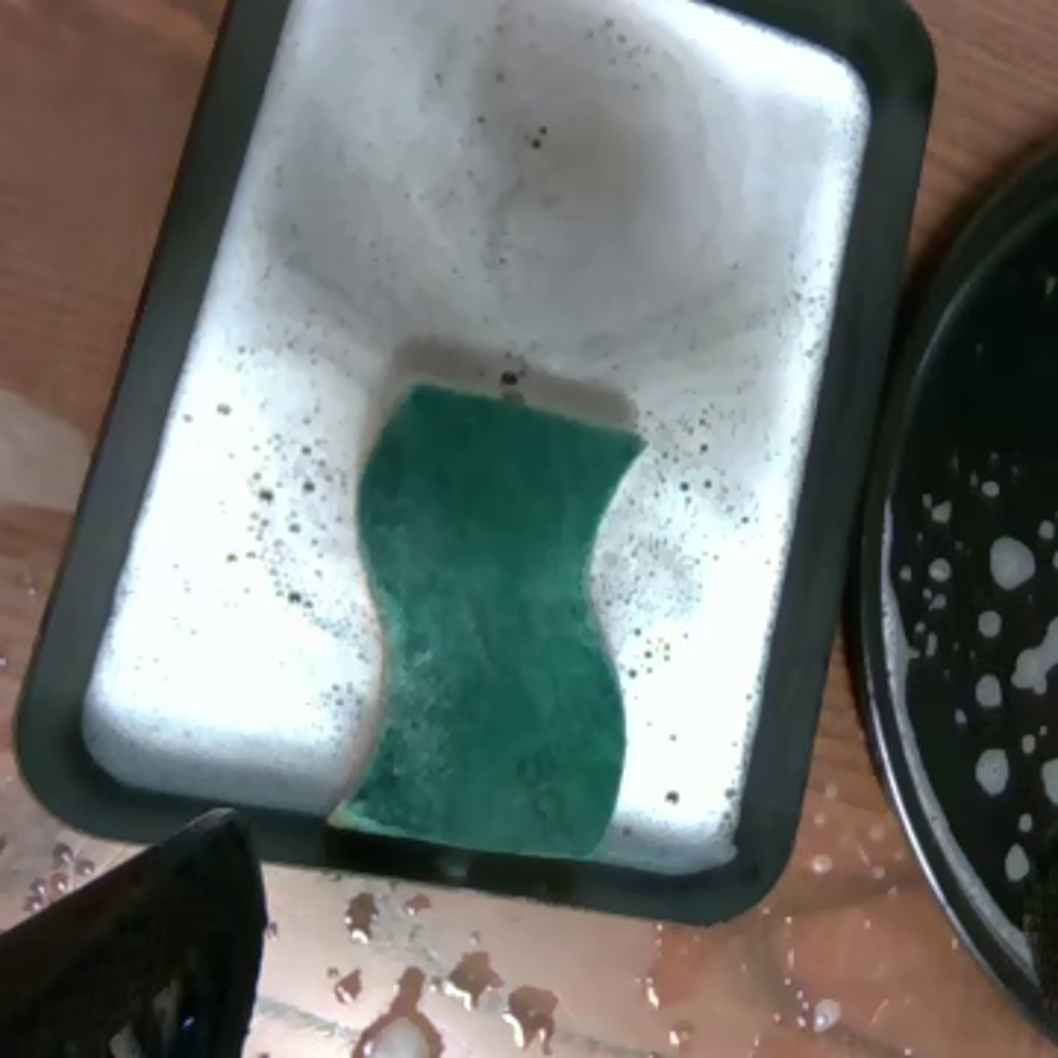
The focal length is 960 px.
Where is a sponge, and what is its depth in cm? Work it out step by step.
Location: (486, 636)
Edges: (476, 850), (507, 402)
Span in pixels = sqrt((507 - 476)^2 + (850 - 402)^2) = 449 px
Physical span ≈ 11.3 cm
Distance = focal length * physical span / span in pixels = 960 * 11.3 / 449 = 24.2 cm
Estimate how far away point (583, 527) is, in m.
0.252
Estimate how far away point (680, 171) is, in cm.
28.4
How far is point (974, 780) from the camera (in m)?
0.303
